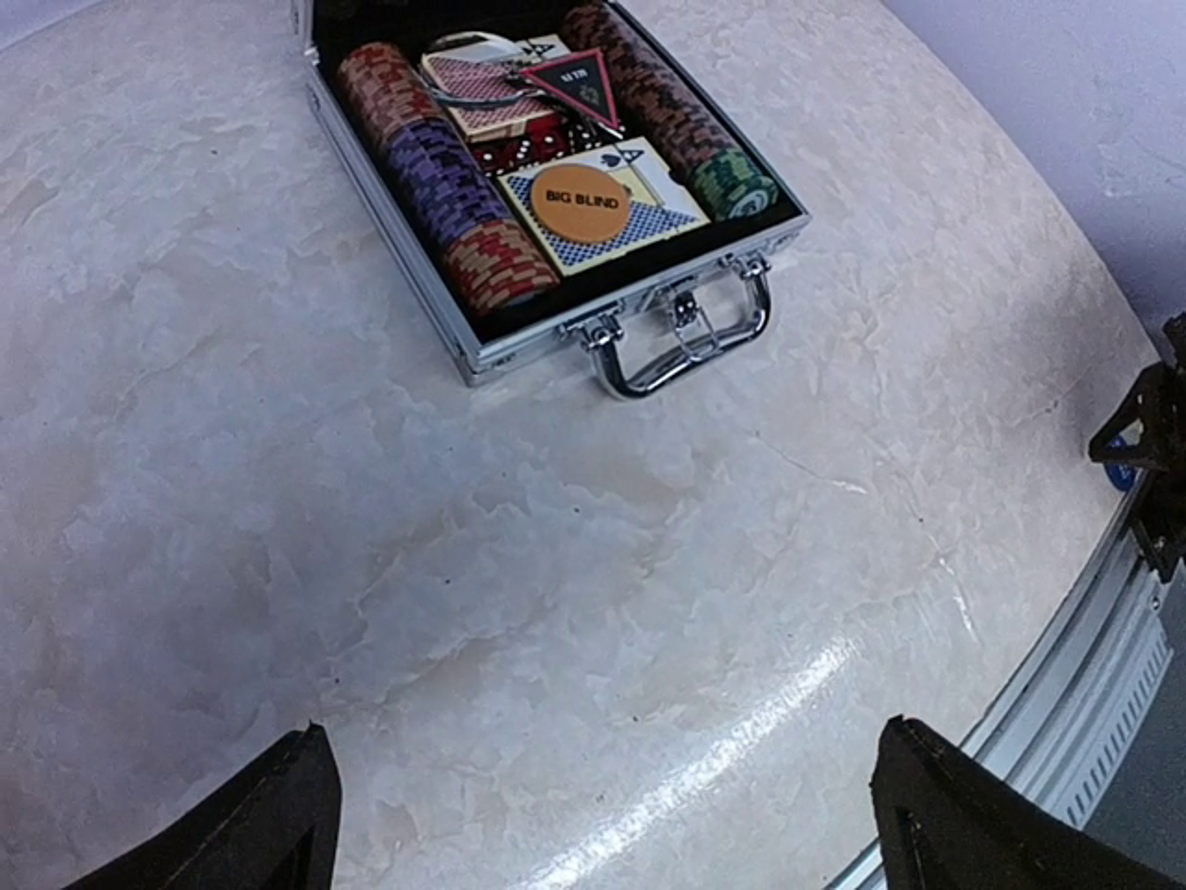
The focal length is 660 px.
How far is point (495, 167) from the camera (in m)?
0.30
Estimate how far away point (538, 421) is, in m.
0.28
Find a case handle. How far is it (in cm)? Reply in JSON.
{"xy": [697, 347], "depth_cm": 30.8}
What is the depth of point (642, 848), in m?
0.23
